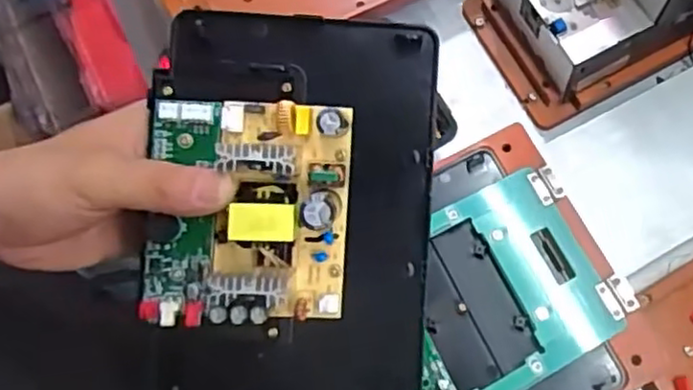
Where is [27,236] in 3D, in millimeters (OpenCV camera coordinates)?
(-142, 17, 350)

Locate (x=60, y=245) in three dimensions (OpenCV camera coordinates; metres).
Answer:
(-0.135, 0.023, 0.370)

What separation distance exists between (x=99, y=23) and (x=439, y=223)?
912 millimetres

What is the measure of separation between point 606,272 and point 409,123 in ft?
0.68

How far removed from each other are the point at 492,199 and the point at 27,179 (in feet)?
0.93

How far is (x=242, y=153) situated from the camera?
31.0 cm

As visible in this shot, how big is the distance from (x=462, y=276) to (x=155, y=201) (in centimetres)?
22.7

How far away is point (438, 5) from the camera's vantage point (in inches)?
24.07

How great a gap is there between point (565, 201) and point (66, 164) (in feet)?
1.01

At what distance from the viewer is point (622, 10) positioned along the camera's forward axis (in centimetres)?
48.9

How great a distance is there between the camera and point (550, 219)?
1.534 ft

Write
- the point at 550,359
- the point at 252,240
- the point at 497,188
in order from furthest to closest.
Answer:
the point at 497,188, the point at 550,359, the point at 252,240

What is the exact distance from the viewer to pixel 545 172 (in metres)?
0.47

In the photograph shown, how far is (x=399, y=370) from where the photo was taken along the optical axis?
34.5 centimetres

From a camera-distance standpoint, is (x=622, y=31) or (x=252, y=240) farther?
(x=622, y=31)

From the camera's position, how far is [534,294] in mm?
454

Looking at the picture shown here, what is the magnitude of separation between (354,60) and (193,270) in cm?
12.4

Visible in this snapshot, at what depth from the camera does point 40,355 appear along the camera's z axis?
398mm

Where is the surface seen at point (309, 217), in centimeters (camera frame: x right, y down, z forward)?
(-1.4, 0.9, 30.9)

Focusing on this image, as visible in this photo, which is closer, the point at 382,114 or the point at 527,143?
the point at 382,114

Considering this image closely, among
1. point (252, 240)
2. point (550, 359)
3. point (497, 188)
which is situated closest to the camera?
point (252, 240)

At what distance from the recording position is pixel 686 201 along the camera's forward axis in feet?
1.64

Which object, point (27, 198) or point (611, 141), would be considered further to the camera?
point (611, 141)
